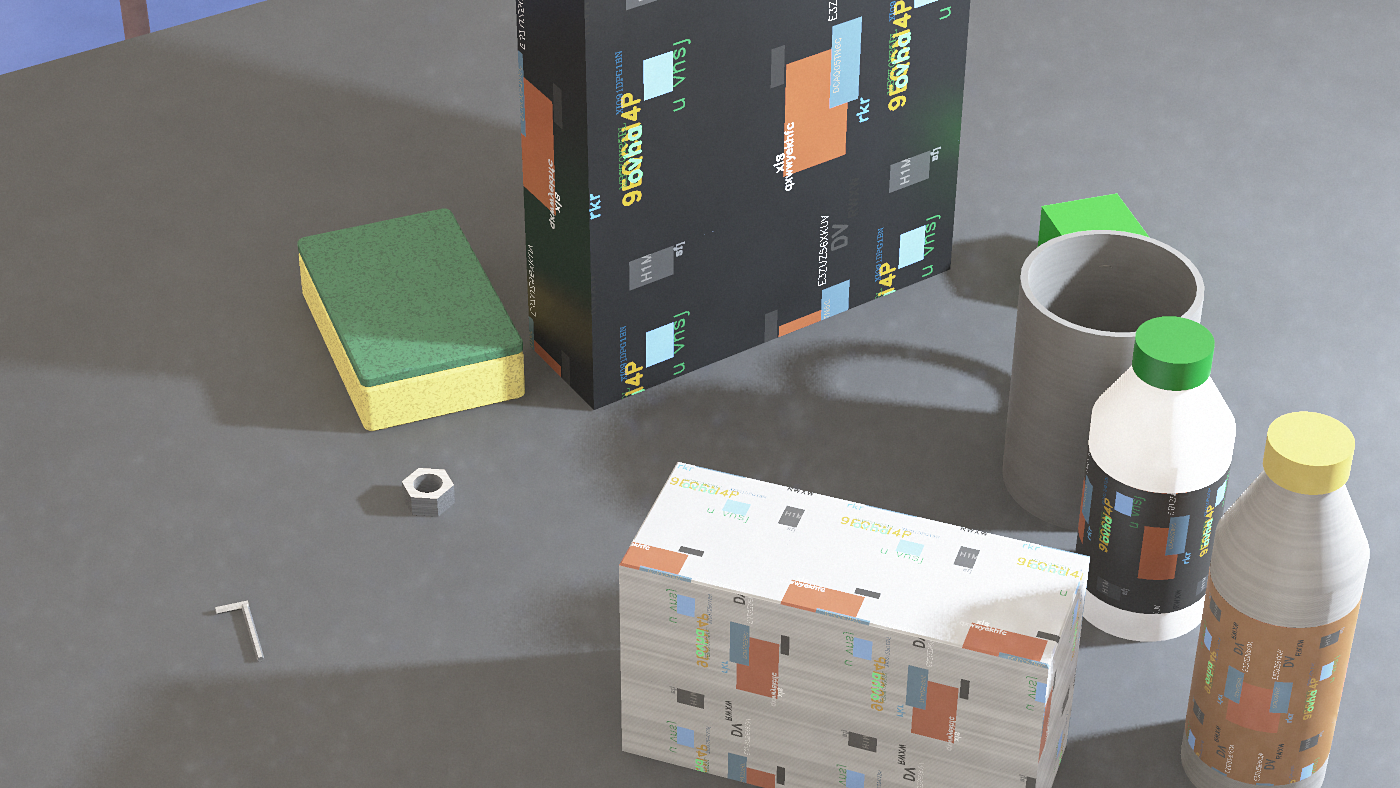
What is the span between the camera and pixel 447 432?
1.217 meters

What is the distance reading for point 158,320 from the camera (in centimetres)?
128.0

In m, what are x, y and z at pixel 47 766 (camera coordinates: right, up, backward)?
(-0.248, -0.142, -1.056)

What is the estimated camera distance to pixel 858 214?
125.7cm

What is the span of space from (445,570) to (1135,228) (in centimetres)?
36.4

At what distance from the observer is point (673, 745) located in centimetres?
105.2

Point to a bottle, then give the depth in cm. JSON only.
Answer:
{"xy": [1278, 616], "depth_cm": 98.0}

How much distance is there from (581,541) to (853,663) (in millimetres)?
199

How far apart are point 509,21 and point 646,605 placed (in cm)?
56.2

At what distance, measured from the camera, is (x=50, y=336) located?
4.168 ft

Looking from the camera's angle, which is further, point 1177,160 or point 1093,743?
point 1177,160

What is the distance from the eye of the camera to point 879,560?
1006 mm

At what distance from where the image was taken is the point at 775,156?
3.962 feet

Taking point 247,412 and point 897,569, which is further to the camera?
point 247,412

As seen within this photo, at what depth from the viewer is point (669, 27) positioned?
44.62 inches

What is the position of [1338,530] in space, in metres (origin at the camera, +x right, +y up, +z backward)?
(0.223, -0.048, -0.970)

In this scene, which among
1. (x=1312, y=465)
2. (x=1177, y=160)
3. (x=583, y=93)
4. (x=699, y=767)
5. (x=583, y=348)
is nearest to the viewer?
(x=1312, y=465)

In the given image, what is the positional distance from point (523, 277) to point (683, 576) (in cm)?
34.1
